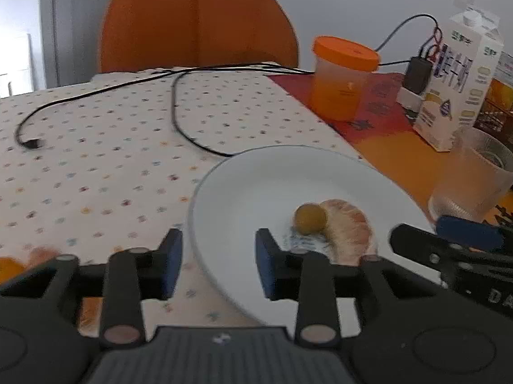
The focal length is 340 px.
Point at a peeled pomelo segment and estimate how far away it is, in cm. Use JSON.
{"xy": [348, 231], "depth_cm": 25.7}
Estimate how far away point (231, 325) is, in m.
0.20
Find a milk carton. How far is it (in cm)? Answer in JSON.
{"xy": [468, 59], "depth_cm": 36.3}
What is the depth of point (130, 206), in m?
0.28
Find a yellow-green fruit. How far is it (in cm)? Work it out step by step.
Location: (310, 217)
Edge pixels: (293, 218), (326, 218)
Span in pixels = 326 - 293 = 33 px
Actual span ≈ 2.7 cm
Depth = focal length × actual span / span in pixels = 340 × 2.7 / 33 = 27.8 cm
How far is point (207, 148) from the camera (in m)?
0.36
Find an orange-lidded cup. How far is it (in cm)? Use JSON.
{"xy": [345, 63], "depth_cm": 41.7}
